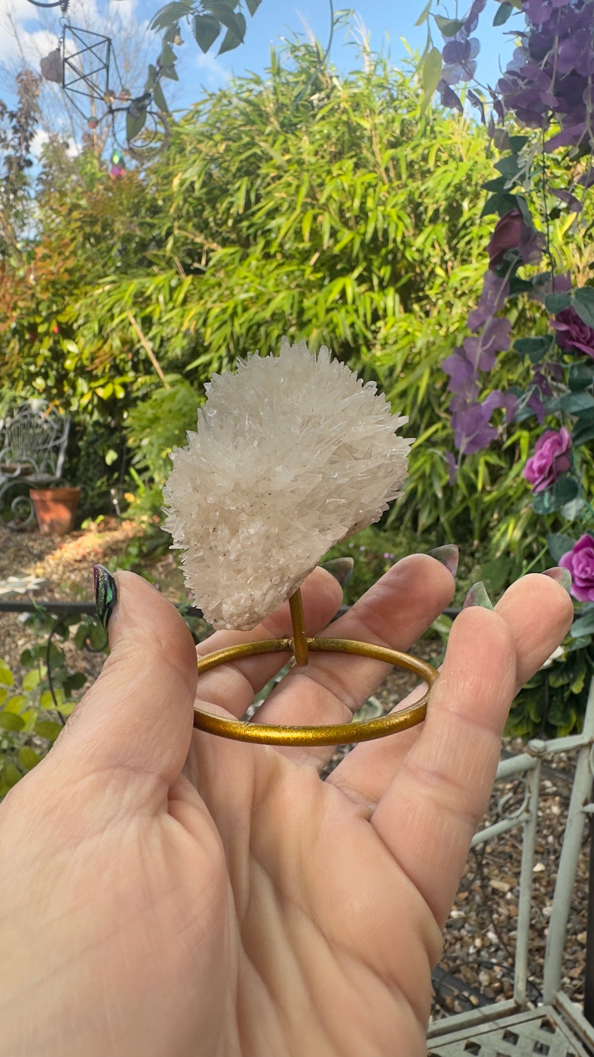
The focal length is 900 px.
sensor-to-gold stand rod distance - 250 mm
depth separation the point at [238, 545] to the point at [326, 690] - 74 mm
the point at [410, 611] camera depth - 283 mm
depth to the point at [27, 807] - 200 mm
